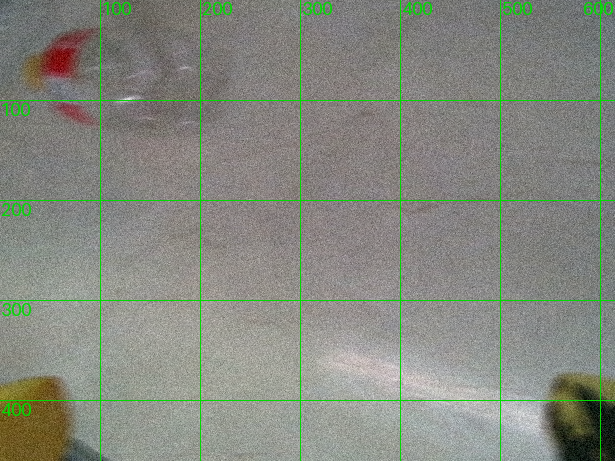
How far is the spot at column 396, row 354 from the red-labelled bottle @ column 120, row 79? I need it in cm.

~20.5 centimeters

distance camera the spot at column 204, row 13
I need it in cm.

~29.1 centimeters

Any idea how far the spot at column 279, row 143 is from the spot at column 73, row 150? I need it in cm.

~21.4 centimeters

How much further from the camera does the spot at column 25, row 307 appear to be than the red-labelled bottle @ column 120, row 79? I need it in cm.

~20.4 centimeters

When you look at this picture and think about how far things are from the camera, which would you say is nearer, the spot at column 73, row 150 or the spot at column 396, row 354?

The spot at column 396, row 354

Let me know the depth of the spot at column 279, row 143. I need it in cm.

~26.9 centimeters

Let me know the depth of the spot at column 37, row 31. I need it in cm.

~40.4 centimeters

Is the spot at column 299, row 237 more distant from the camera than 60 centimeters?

No

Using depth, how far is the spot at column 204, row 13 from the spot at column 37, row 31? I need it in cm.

~20.7 centimeters

